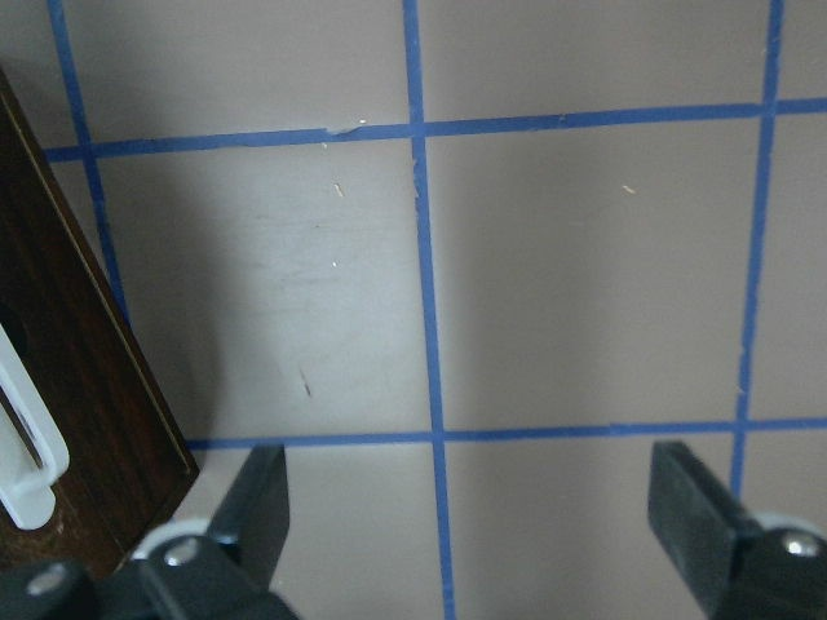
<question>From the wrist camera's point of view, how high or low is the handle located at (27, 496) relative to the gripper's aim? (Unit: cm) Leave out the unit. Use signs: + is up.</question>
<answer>-9.4</answer>
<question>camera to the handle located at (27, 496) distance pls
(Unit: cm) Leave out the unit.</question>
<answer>32.2</answer>
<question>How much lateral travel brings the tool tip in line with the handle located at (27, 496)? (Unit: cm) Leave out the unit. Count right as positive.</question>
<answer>-22.6</answer>
